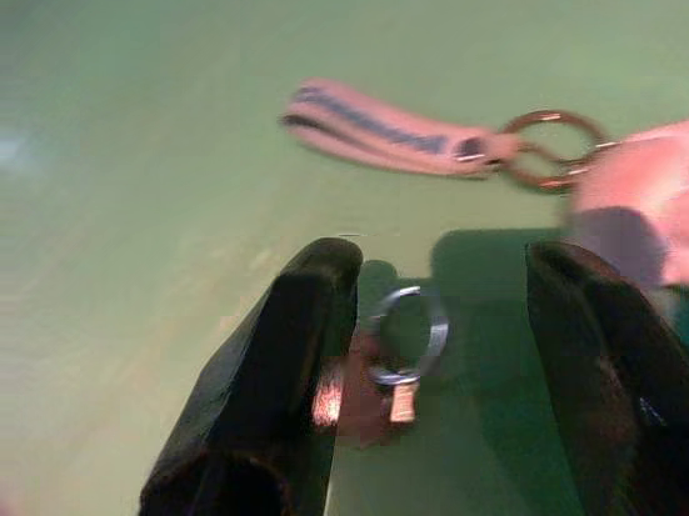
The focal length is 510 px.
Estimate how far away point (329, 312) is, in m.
0.074
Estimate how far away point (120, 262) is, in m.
0.176
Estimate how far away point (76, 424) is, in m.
0.153
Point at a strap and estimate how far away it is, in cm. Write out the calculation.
Pixel: (334, 119)
Edge pixels: (390, 169), (406, 112)
Size in the image = sqrt((406 - 390)**2 + (169 - 112)**2) = 59 px
Real size ~ 1.9 cm
Distance from the camera = focal length * real size / size in the image = 510 * 1.9 / 59 = 16.4 cm
